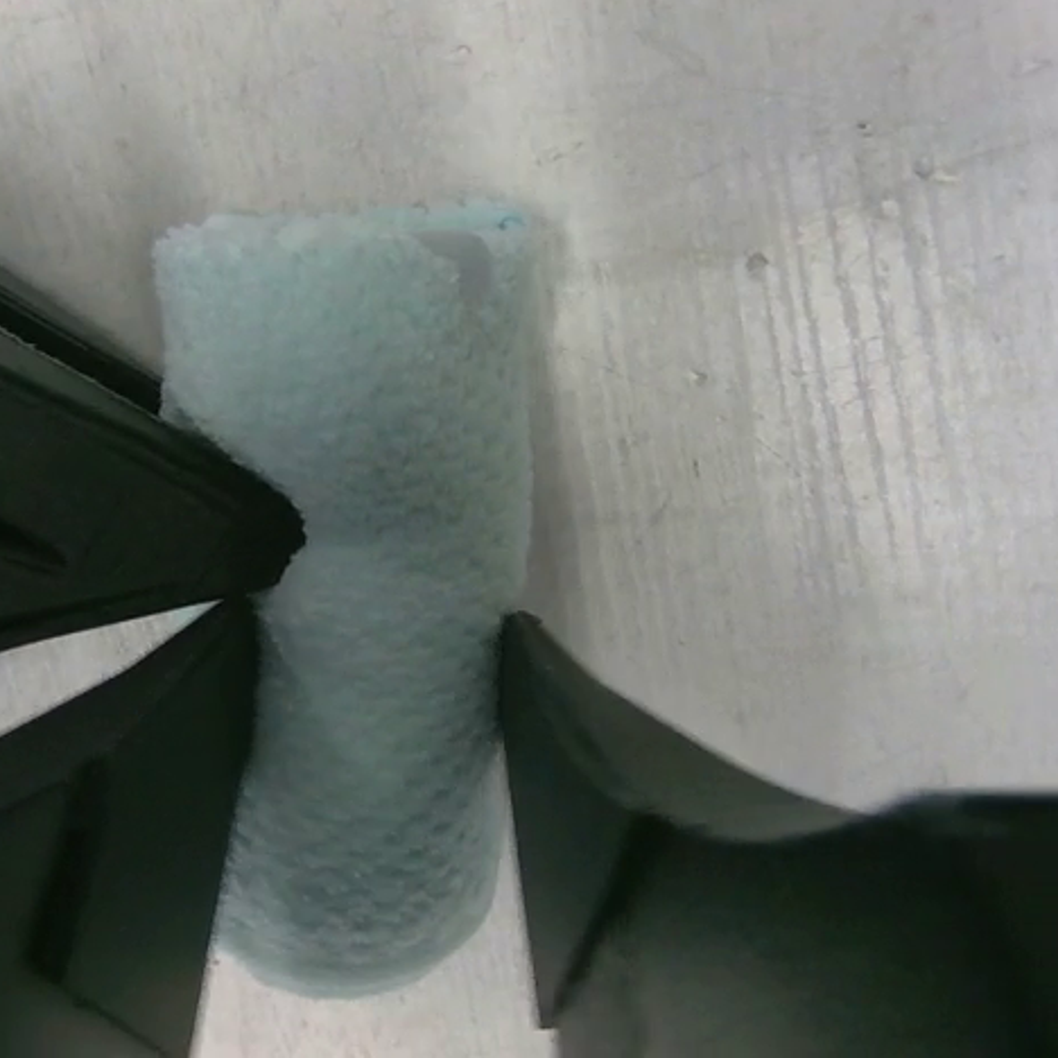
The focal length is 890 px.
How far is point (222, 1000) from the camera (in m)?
0.204
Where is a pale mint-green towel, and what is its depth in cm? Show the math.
Pixel: (365, 536)
Endpoints: (343, 215), (379, 991)
Apparent size = √((379 - 343)² + (991 - 215)²) = 777 px
Actual size ≈ 12.8 cm
Distance = focal length × actual size / apparent size = 890 × 12.8 / 777 = 14.7 cm
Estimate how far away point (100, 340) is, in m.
0.163
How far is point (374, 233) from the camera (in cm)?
12.8
